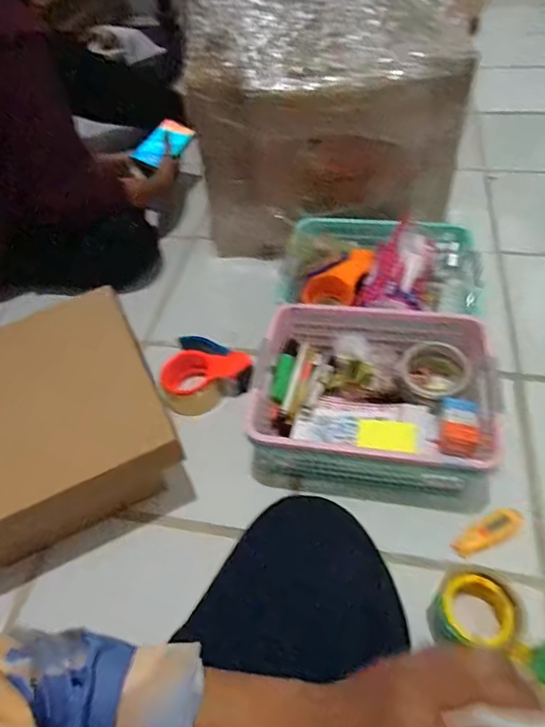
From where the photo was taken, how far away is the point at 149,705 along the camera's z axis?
1.054 ft

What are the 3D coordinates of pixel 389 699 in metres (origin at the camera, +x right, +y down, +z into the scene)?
(0.073, 0.209, 0.308)

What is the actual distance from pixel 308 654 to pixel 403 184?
30.04 inches

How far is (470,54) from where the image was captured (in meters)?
0.777

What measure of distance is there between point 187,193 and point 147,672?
0.983m

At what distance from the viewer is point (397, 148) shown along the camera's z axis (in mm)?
849

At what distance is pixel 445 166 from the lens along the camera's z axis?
2.862 ft

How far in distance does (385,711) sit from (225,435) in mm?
463

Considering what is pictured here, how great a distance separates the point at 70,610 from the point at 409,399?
50.6 centimetres

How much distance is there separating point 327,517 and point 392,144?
2.136 ft

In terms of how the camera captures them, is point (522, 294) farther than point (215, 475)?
Yes

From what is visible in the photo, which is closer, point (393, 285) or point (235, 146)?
point (393, 285)

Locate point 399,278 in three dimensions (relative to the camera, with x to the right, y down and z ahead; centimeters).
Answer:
(19.6, -13.1, 76.2)

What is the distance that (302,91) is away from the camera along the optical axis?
0.780m

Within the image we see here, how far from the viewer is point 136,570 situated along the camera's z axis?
1.949 feet

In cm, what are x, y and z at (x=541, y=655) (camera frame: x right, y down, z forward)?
(27.0, 29.3, 49.6)

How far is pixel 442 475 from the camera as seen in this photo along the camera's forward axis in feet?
1.998

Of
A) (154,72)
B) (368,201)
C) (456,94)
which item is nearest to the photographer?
(456,94)

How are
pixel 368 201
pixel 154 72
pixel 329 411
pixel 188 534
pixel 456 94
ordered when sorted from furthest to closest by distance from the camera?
pixel 154 72
pixel 368 201
pixel 456 94
pixel 329 411
pixel 188 534

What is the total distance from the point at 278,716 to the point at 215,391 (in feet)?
1.597

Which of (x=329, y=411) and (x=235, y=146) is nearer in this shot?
(x=329, y=411)

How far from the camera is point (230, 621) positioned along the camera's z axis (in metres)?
0.457

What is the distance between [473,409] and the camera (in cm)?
65.2
